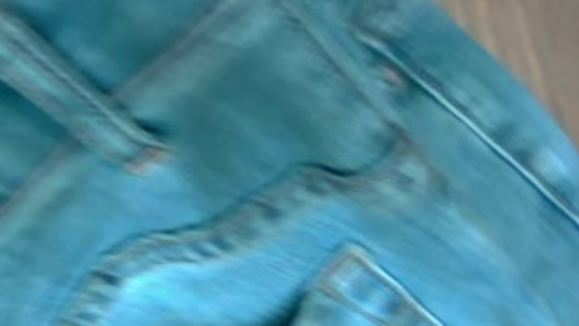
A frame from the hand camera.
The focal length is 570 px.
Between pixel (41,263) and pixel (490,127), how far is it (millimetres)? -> 173 millimetres.
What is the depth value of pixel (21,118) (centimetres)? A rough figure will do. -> 18 centimetres.
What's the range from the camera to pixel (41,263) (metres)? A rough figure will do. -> 0.18 metres.
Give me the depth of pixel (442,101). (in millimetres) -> 226 millimetres.
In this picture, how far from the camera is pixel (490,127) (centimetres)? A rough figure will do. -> 23 centimetres.
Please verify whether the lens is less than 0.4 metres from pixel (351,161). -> Yes.
